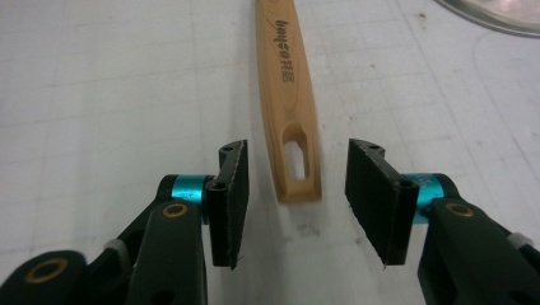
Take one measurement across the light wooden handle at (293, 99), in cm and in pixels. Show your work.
Actual span ~ 2.2 cm
Opposite edges: (261, 103), (312, 97)
Span in pixels = sqrt((312 - 261)**2 + (103 - 97)**2) = 51 px
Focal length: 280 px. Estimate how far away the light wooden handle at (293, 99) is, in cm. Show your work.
Distance from the camera = focal length * actual span / span in pixels = 280 * 2.2 / 51 = 12.1 cm
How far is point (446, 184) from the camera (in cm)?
7.2
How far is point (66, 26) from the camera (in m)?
0.155
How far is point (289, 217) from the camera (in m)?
0.119
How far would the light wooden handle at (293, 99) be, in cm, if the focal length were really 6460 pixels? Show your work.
Distance from the camera = focal length * actual span / span in pixels = 6460 * 2.2 / 51 = 278.7 cm
